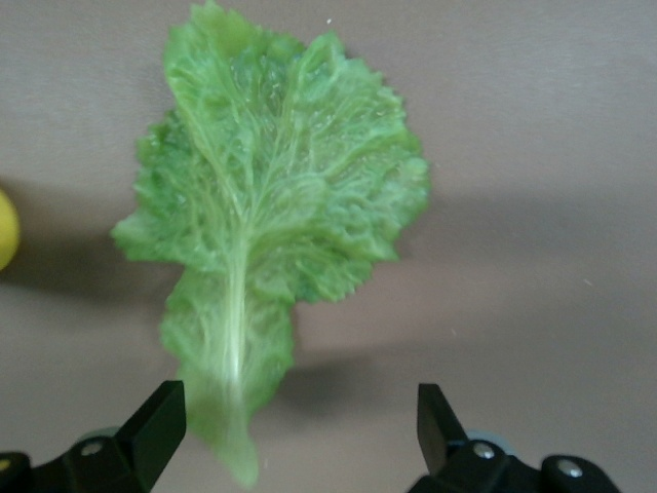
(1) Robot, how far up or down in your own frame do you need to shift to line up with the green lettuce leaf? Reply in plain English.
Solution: From the hand camera's perspective, the green lettuce leaf is offset from the gripper centerline by 8.6 centimetres up.
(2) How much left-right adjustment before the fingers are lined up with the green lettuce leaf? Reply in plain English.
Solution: The left-right offset of the green lettuce leaf with respect to the end effector is 0.8 centimetres left.
